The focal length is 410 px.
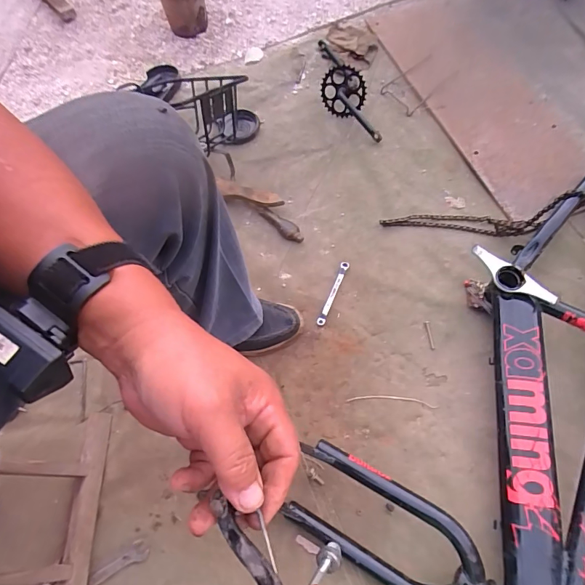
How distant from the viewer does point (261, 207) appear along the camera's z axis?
86.2 centimetres

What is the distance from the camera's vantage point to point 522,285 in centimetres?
64.9

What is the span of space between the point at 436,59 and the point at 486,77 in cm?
12.2

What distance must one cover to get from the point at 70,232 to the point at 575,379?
770mm

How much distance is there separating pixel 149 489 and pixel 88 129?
1.843ft

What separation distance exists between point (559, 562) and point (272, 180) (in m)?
0.821

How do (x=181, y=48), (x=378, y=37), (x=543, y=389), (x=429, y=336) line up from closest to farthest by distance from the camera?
1. (x=543, y=389)
2. (x=429, y=336)
3. (x=378, y=37)
4. (x=181, y=48)

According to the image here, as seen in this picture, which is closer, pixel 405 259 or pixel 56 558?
pixel 56 558

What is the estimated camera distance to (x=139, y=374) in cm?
23.8

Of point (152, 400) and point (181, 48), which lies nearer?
point (152, 400)

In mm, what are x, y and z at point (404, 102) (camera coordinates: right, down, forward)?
(259, -437, 943)

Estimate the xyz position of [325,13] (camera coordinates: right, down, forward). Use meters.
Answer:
(0.093, -0.760, 1.130)

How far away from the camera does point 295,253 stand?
823 mm

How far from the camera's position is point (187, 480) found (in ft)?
0.817

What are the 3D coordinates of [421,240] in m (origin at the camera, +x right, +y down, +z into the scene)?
(0.256, -0.103, 0.802)

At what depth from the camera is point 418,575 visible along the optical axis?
580mm

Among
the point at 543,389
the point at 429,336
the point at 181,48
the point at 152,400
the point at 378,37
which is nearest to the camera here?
the point at 152,400

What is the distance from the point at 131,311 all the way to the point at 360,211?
68.0 centimetres

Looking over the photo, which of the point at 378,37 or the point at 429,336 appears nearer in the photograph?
the point at 429,336

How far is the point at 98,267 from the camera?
0.254 metres

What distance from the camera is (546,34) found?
0.925 meters

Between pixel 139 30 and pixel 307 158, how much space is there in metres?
0.726

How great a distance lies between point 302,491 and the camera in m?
0.635
